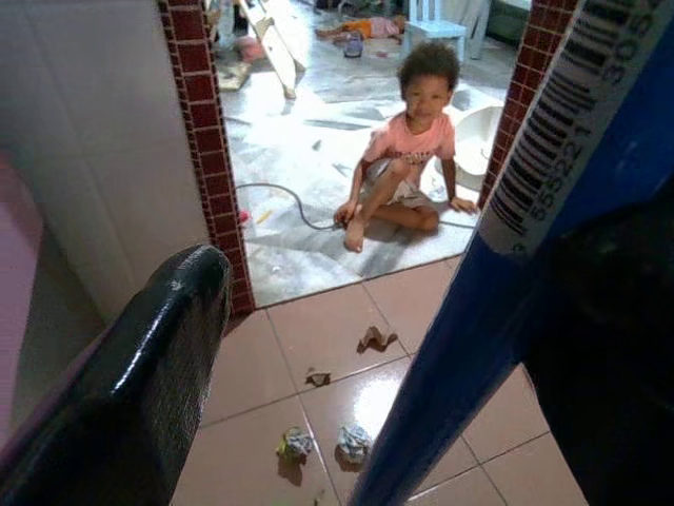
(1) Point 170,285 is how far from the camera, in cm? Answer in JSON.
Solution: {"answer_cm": 7.6}
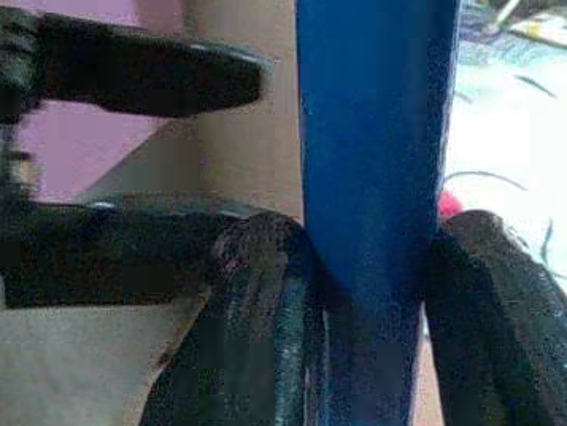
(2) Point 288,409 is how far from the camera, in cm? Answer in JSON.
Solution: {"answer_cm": 6.2}
